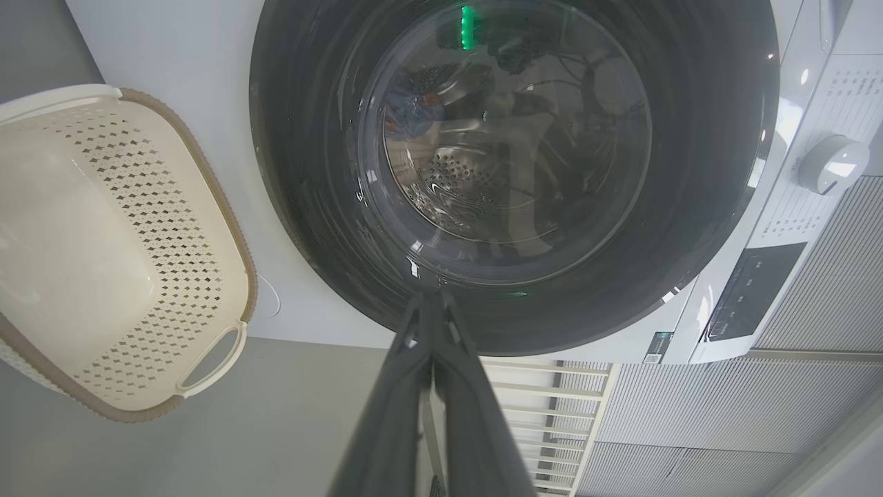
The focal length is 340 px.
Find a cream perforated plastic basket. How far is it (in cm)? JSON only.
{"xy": [127, 270], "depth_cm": 41.0}
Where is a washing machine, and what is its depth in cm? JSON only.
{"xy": [577, 163], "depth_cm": 34.2}
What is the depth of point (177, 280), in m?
0.442
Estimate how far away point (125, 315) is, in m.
0.406
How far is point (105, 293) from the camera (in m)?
0.385
